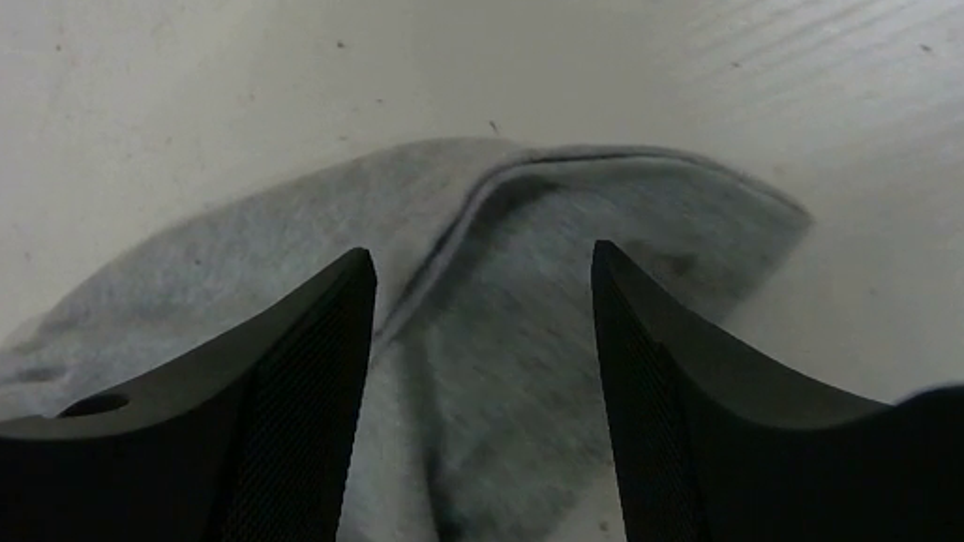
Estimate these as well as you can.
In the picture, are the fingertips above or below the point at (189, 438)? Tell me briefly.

In the picture, the fingertips are above the point at (189, 438).

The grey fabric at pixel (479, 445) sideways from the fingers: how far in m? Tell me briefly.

0.002 meters left, roughly.

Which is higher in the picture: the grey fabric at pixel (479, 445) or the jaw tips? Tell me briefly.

In the picture, the jaw tips appear higher than the grey fabric at pixel (479, 445).

